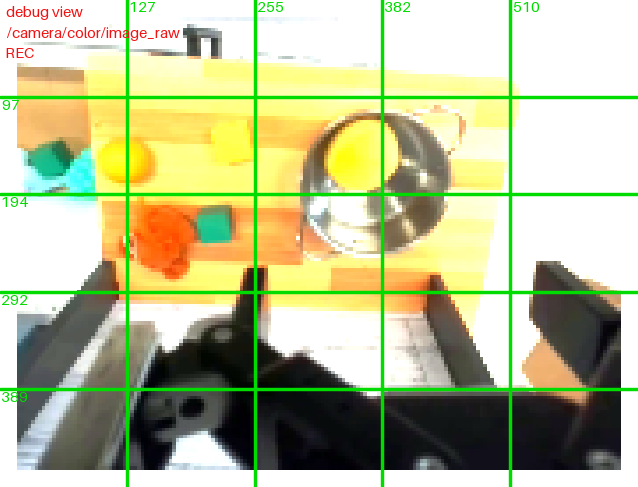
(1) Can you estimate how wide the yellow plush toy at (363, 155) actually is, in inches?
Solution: 2.6
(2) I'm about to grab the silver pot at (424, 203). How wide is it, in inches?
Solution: 5.0
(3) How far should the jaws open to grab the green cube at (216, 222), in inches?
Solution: 1.3
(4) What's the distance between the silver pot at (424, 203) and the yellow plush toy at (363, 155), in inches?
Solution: 3.0
